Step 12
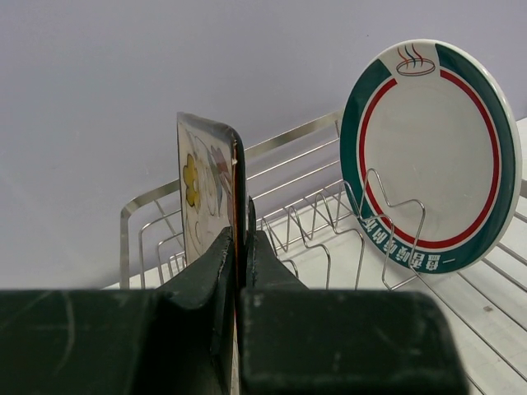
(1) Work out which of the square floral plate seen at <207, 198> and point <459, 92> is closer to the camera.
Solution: The square floral plate seen at <207, 198>.
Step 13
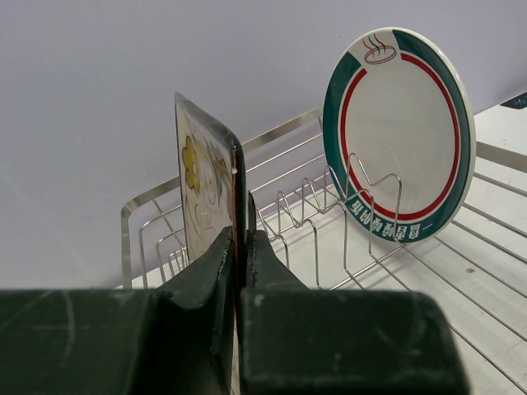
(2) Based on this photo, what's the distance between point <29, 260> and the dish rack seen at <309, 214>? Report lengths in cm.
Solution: About 35.9 cm.
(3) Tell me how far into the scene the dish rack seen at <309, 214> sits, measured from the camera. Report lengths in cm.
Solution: About 42.9 cm.
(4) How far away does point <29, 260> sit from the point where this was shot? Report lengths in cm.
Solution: About 39.9 cm.
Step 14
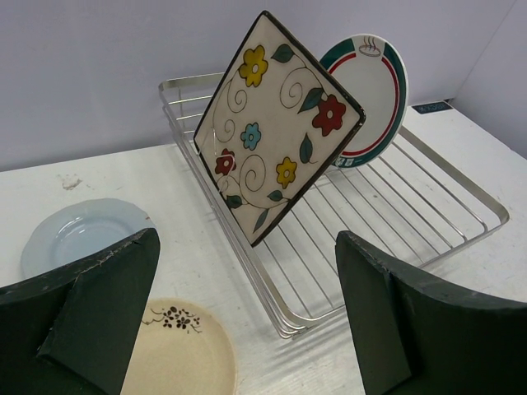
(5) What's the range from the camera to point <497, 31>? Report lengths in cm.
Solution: About 69.5 cm.
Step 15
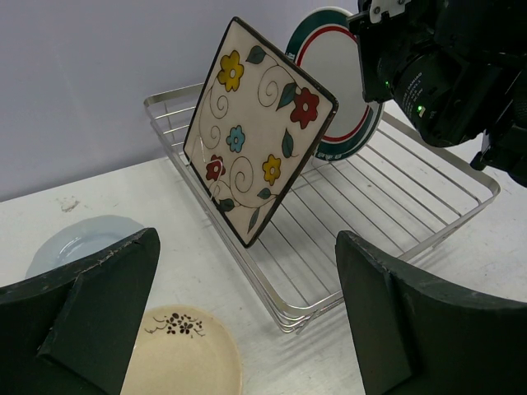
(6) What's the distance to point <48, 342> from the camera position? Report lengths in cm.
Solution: About 7.4 cm.
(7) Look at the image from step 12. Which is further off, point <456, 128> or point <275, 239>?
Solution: Point <275, 239>.
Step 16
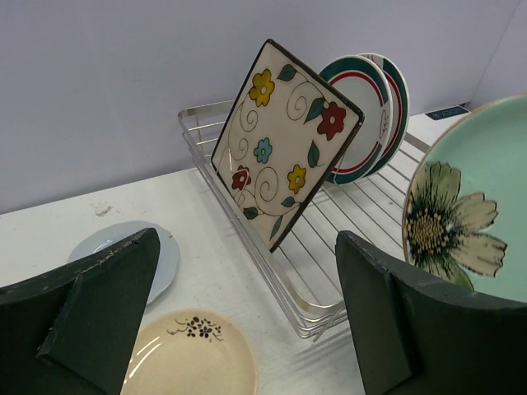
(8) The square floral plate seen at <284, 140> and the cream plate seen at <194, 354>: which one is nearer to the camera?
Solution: The cream plate.
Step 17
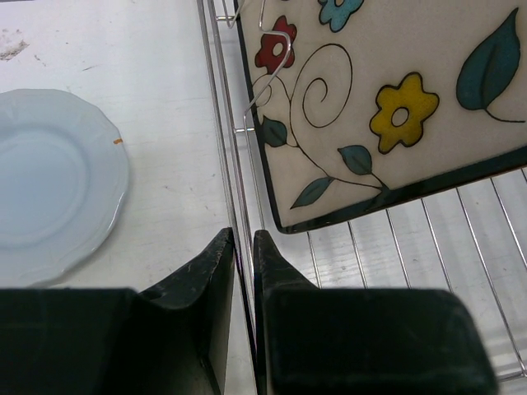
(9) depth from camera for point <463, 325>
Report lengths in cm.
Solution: About 3.2 cm.
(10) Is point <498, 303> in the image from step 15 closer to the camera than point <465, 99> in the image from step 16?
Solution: Yep.
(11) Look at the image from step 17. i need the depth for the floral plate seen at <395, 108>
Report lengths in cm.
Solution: About 13.7 cm.
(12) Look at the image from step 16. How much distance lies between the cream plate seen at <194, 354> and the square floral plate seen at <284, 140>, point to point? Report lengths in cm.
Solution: About 27.2 cm.
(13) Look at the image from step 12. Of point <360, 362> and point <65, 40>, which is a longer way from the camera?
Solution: Point <65, 40>.
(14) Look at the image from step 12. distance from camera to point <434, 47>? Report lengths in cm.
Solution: About 23.7 cm.
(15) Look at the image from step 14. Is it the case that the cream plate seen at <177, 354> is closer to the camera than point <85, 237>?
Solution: Yep.
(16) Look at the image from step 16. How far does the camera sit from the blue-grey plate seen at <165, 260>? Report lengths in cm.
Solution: About 43.4 cm.
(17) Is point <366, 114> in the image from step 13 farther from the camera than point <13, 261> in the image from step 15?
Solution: Nope.
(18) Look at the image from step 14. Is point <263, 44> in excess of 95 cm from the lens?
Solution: Nope.
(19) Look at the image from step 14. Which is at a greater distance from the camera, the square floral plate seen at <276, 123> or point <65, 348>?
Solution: The square floral plate seen at <276, 123>.
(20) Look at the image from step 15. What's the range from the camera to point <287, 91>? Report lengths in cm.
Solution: About 35.1 cm.
